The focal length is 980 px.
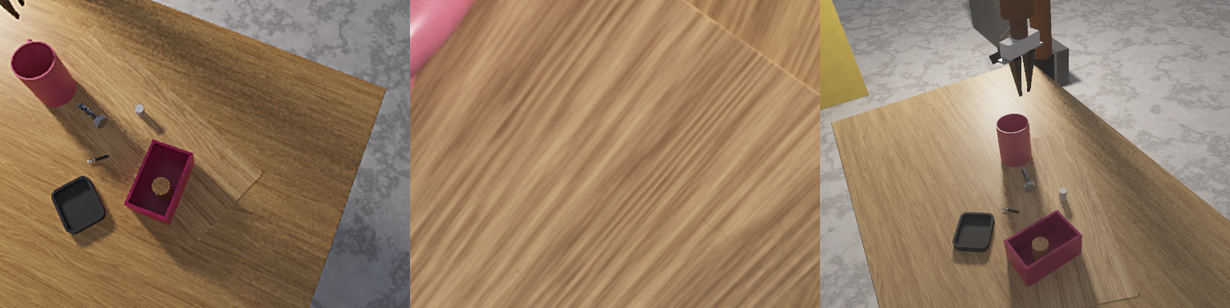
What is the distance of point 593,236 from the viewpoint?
0.898 feet

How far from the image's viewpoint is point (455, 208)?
0.875ft

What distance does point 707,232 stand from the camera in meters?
0.28

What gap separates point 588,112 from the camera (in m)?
0.25

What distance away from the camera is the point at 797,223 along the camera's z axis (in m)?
0.27

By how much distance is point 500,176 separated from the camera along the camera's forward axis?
10.32 inches

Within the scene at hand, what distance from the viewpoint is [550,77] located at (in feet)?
0.81
